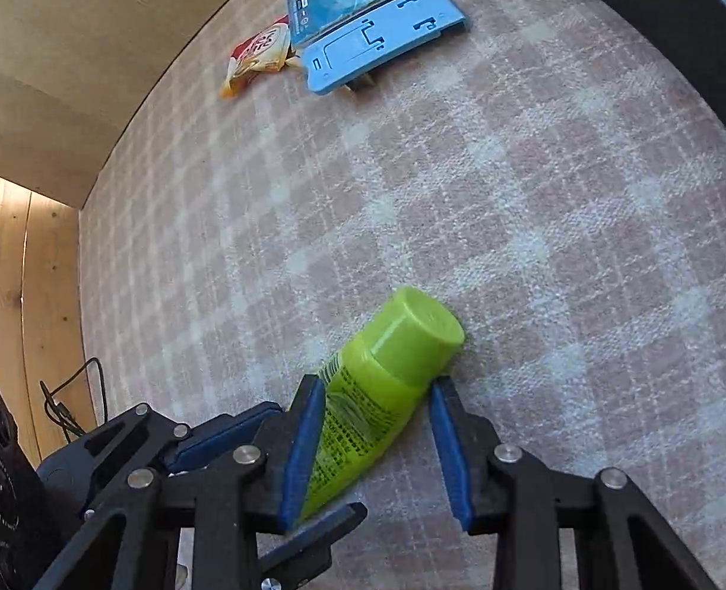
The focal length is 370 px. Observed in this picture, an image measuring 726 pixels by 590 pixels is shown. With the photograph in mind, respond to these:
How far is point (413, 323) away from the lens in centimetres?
10.6

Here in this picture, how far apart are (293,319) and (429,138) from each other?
9.9cm

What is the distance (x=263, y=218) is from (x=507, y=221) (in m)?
0.119

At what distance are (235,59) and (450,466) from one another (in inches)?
9.84

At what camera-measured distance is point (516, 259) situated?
0.382ft

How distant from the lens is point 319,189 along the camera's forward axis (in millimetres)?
161

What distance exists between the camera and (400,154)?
0.140 metres

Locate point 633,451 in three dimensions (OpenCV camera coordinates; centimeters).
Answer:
(9.1, 5.4, 9.0)

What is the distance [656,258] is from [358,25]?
15.7 centimetres

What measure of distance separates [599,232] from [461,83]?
8.0cm

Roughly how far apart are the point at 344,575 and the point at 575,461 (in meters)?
0.122

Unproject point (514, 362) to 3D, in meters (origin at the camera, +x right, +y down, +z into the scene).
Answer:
(0.051, 0.023, 0.115)

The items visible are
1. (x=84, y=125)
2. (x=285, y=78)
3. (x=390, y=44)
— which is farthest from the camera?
(x=84, y=125)

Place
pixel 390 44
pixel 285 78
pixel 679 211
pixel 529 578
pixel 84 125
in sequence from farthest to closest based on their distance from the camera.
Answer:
1. pixel 84 125
2. pixel 285 78
3. pixel 390 44
4. pixel 679 211
5. pixel 529 578

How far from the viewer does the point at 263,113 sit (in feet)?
0.609

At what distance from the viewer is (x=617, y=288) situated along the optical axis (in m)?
0.098

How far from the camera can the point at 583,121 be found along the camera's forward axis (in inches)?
4.00

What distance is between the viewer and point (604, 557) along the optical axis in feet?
0.144

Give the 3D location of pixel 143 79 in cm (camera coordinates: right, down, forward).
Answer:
(-22.5, -21.7, 27.4)

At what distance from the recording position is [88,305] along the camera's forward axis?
0.340m

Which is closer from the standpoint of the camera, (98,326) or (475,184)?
(475,184)

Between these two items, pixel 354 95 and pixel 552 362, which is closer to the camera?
pixel 552 362
